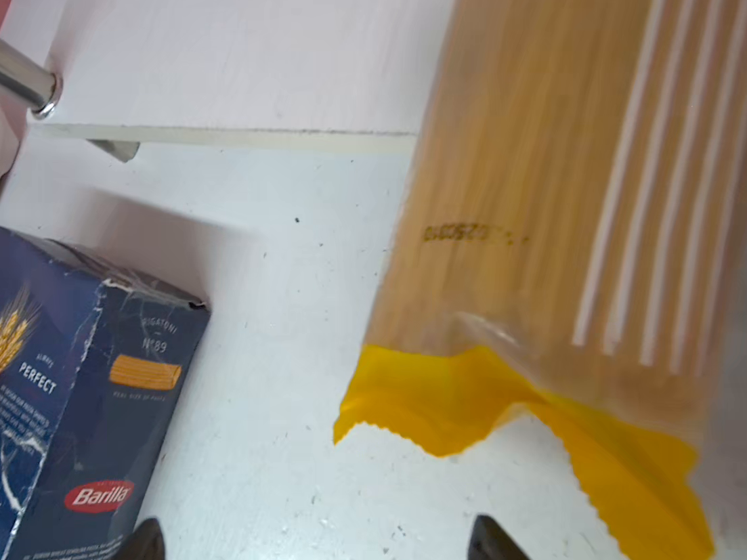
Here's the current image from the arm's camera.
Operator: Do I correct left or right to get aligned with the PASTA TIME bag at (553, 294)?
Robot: right
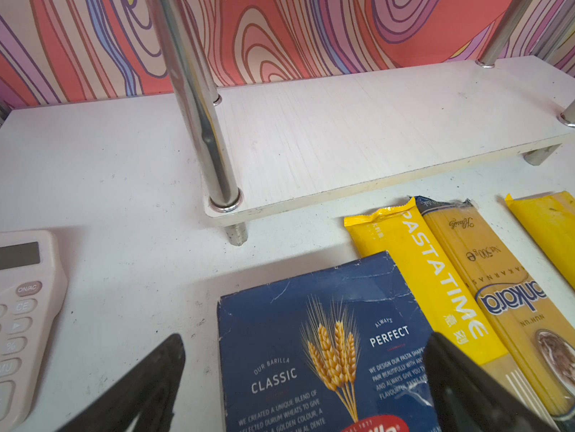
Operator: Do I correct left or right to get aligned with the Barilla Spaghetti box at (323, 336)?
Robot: right
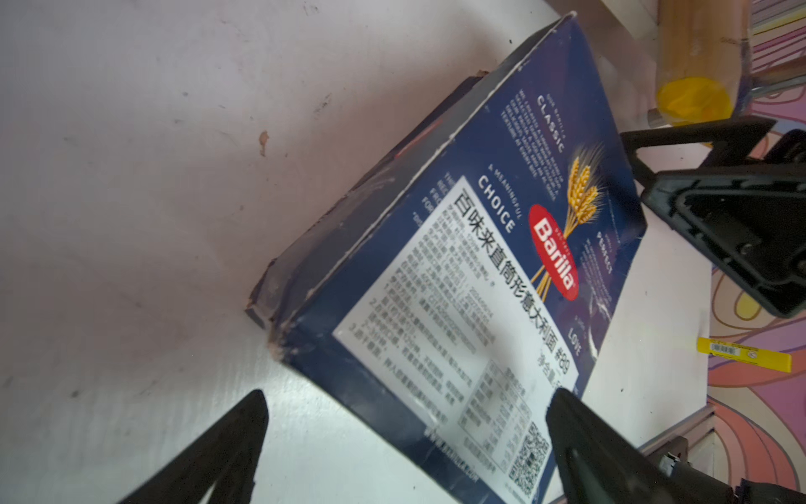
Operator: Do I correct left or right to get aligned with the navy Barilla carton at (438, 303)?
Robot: right
